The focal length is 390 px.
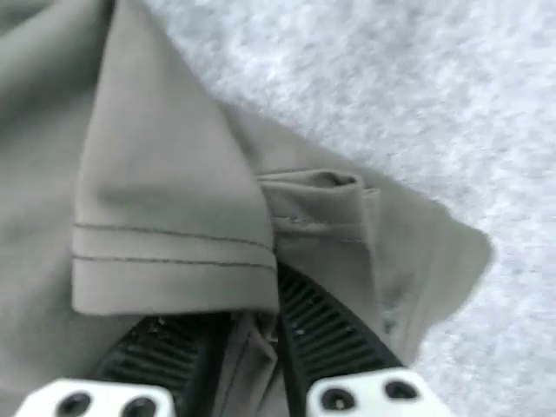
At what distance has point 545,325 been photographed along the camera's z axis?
22.5 centimetres

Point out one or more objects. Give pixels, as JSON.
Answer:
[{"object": "shirt", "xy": [174, 173]}, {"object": "stitched hem", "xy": [174, 251]}]

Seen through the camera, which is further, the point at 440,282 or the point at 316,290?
the point at 440,282

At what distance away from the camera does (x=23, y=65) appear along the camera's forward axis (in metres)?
0.10

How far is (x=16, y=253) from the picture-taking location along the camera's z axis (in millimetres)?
115

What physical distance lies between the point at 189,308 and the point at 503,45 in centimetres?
16.9

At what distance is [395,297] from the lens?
0.15 m

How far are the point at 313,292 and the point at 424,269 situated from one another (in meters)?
0.06

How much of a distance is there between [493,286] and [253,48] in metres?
0.17

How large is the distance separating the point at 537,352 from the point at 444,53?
0.18 metres

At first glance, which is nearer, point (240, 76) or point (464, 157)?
point (240, 76)

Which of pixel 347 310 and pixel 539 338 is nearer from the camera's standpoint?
pixel 347 310

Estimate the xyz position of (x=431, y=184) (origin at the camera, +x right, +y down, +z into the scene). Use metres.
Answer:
(0.072, -0.008, 0.173)

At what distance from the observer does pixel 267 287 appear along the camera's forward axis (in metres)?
0.11

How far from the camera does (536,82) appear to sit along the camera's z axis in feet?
0.59

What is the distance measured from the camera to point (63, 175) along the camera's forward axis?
11.5cm

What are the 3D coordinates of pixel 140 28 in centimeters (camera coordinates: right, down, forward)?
(-3.5, -4.8, 10.9)

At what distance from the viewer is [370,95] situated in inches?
6.04
